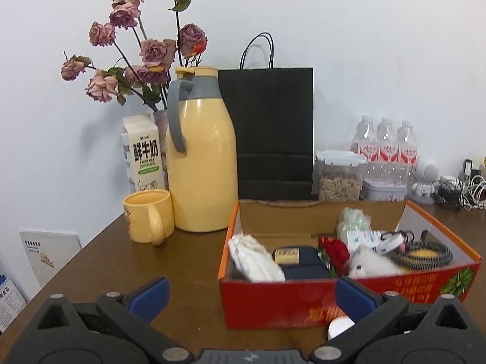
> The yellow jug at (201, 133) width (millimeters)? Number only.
132
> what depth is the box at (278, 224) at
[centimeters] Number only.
46.4
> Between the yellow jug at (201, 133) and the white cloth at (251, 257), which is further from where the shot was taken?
yellow jug
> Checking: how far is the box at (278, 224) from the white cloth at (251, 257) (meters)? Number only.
0.195
